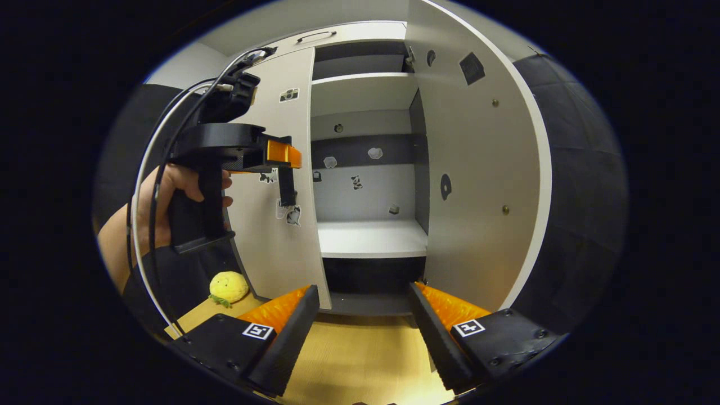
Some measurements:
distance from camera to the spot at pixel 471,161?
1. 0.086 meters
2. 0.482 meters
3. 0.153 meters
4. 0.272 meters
3
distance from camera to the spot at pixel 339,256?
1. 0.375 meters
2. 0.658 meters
1
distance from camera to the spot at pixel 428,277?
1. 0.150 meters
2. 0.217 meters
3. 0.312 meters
3
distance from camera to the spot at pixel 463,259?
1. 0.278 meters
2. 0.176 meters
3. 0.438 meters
2
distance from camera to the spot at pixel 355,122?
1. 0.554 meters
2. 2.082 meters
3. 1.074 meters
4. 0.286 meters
1
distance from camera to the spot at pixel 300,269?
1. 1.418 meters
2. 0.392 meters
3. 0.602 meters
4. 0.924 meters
2
